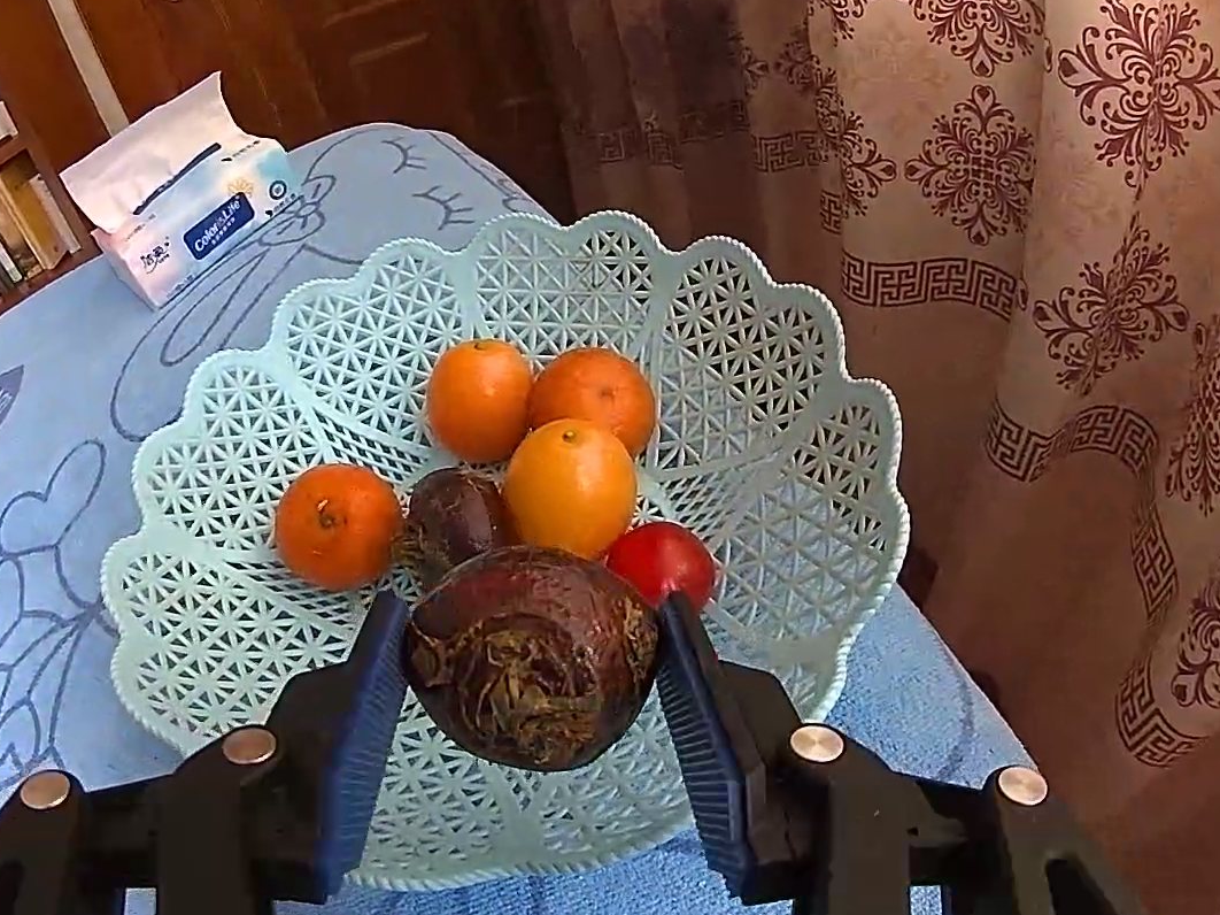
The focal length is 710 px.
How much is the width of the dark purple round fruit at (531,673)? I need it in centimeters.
Around 4.0 cm.

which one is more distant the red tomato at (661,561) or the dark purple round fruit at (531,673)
The red tomato.

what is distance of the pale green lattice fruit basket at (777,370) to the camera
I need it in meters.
Around 0.200 m.

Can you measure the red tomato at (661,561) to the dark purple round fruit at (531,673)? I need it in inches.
Around 3.2 in.

